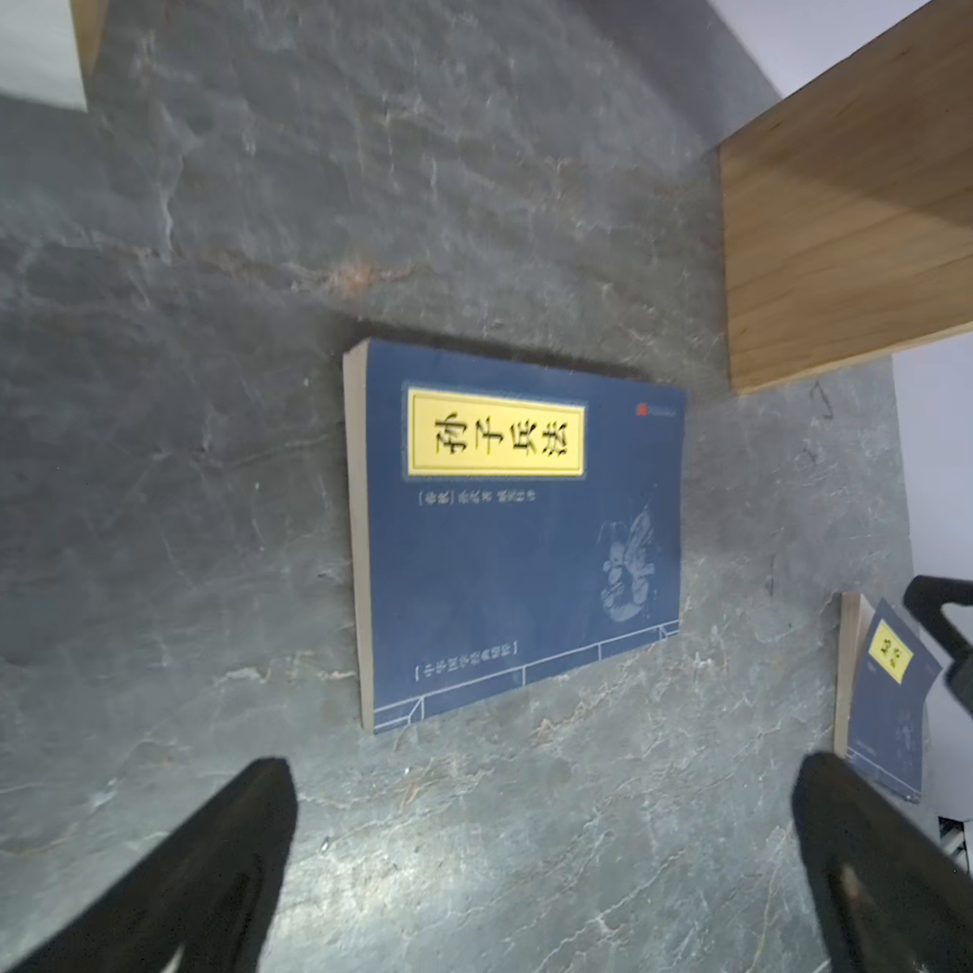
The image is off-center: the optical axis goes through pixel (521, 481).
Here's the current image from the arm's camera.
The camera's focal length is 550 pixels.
Relative to the camera, what is the 3D location of the yellow label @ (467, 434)? Give three values in cm along the axes x right, y down, z forward.
(-2.7, -1.7, 22.2)
How would the fingertips need to move, in cm along the camera axes x right, y down, z forward, to reach the book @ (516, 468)? Give x, y, z.
(-0.7, -5.6, 14.5)
